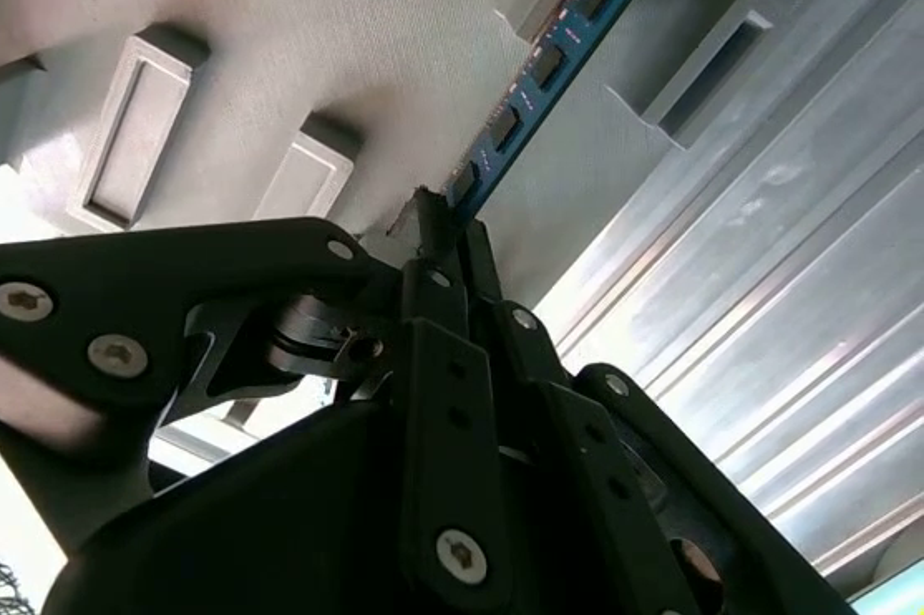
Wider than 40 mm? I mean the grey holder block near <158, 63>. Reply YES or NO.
NO
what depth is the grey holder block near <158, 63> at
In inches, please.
7 in from the camera.
